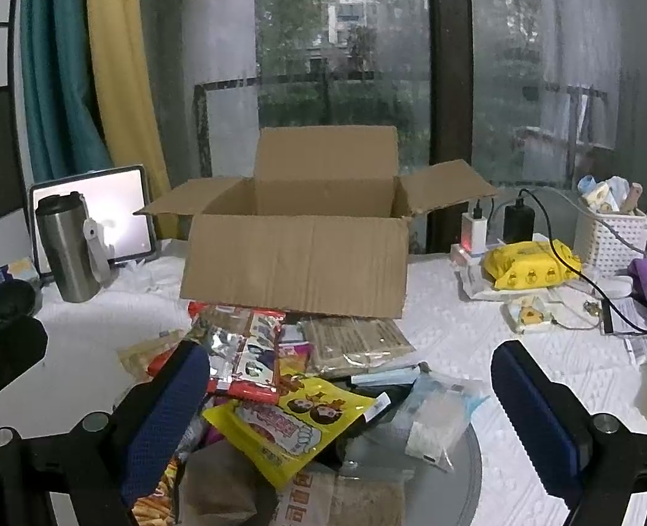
[request] Let me know how far beyond pixel column 556, row 518 pixel column 556, row 175 sits along the viewing direction.
[a] 89 centimeters
[b] 46 centimeters
[c] 172 centimeters
[d] 24 centimeters
[reply] [b]
[request] the depth at pixel column 101, row 35?
[a] 49 centimeters
[b] 24 centimeters
[c] 70 centimeters
[d] 34 centimeters
[reply] [a]
[request] Pixel column 435, row 142 from pixel column 556, row 175, distance?
[a] 16 centimeters
[b] 28 centimeters
[reply] [b]
[request] Give me the depth of pixel column 259, row 142.
[a] 21 centimeters
[b] 69 centimeters
[c] 38 centimeters
[reply] [b]
[request] Tell me the distance from the camera to pixel column 507, row 6.
[a] 107 centimeters
[b] 461 centimeters
[c] 222 centimeters
[d] 52 centimeters
[reply] [d]
[request] I'd like the distance from the camera to pixel column 435, row 142.
[a] 110 centimeters
[b] 65 centimeters
[reply] [b]
[request] Let me check the distance from pixel column 259, row 142 to pixel column 507, row 6.
[a] 37 centimeters
[b] 18 centimeters
[c] 54 centimeters
[d] 26 centimeters
[reply] [c]
